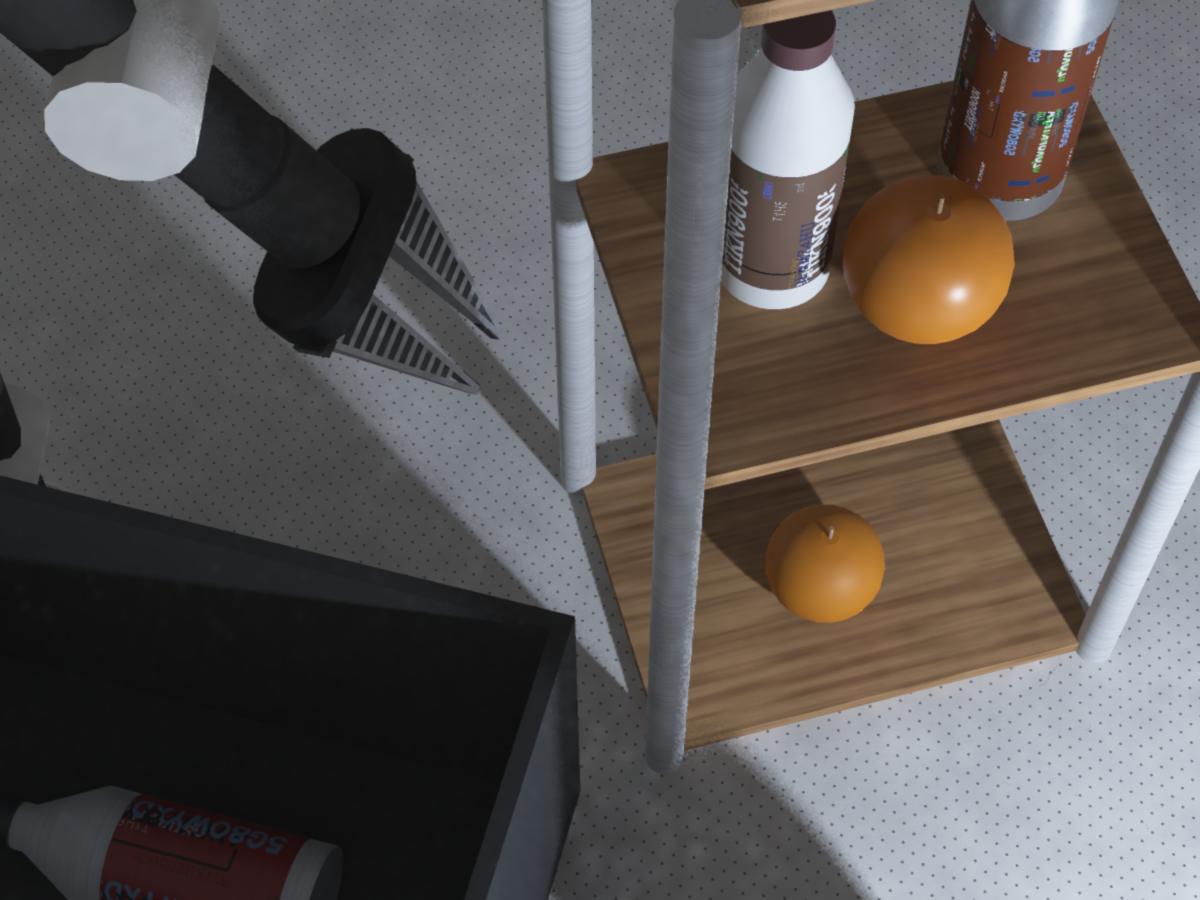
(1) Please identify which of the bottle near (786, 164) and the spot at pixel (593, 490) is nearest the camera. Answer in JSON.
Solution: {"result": "bottle near (786, 164)"}
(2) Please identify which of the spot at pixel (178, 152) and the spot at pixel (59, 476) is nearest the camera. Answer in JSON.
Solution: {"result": "spot at pixel (178, 152)"}
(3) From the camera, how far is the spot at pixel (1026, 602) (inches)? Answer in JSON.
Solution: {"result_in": 47.9}
